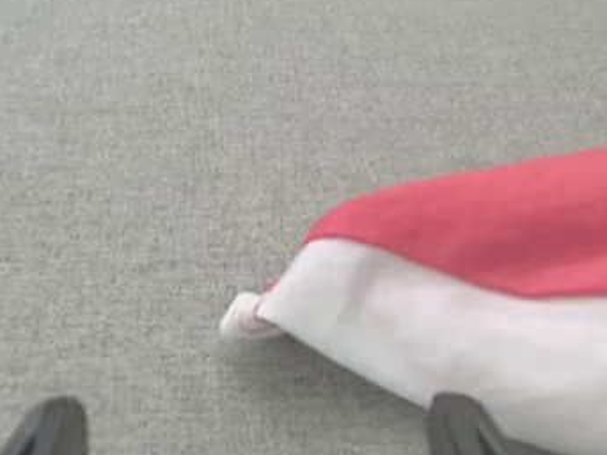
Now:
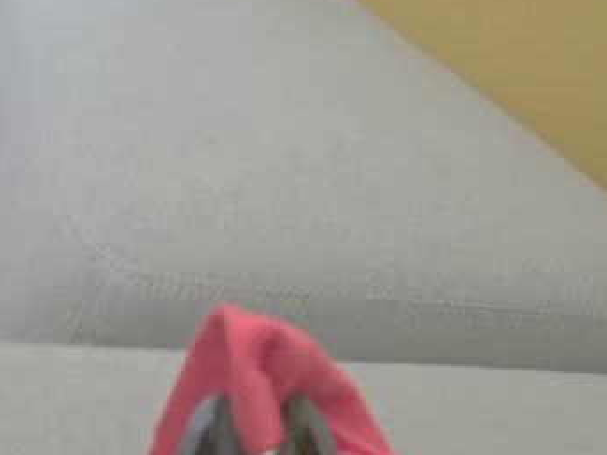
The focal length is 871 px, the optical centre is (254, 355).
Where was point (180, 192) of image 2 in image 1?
out of view
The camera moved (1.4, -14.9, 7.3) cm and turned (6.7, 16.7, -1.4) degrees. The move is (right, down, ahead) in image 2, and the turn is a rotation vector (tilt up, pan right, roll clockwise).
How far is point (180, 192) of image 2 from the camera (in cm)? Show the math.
In image 1: out of view, so can't triangulate
Estimated depth ≈ 56.9 cm
